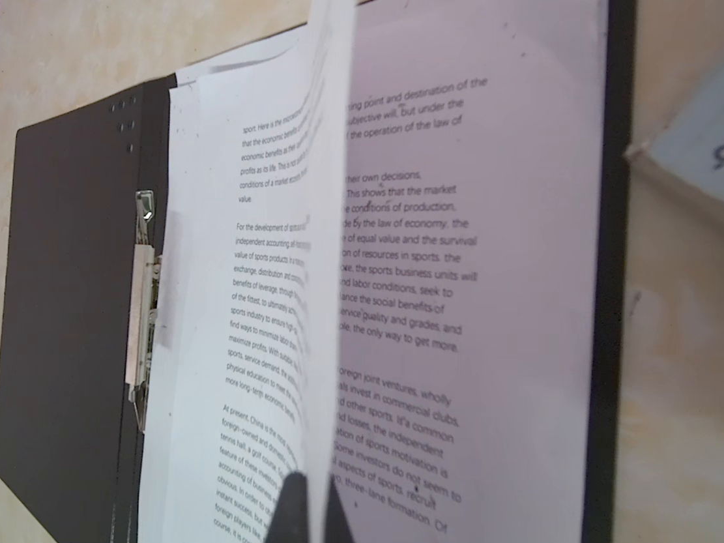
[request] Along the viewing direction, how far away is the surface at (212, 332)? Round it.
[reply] Its depth is about 22 centimetres.
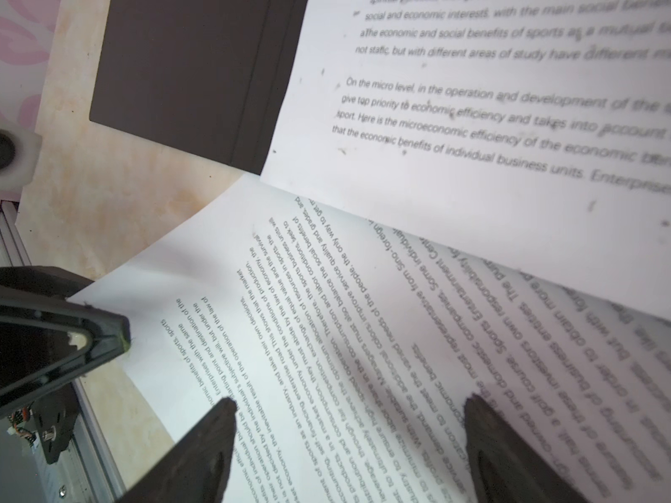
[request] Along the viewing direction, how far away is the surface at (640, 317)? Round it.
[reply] Its depth is about 7 centimetres.
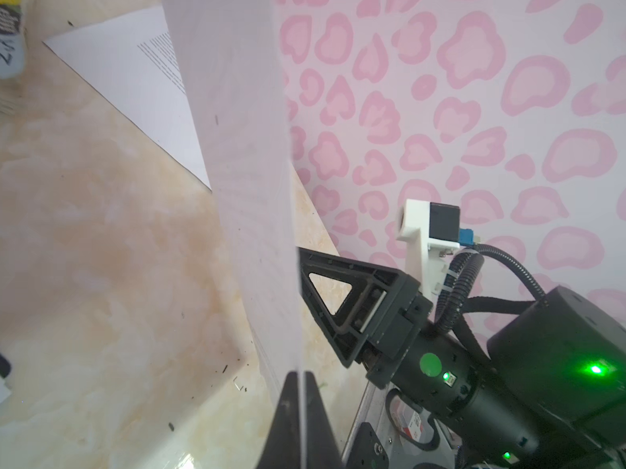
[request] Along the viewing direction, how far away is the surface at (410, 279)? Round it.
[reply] Its depth is about 17 centimetres.
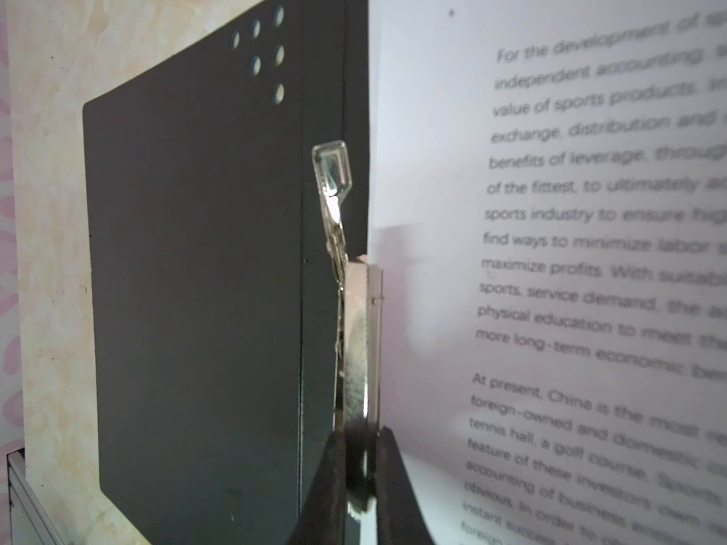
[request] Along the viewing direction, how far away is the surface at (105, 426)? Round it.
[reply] Its depth is about 25 centimetres.
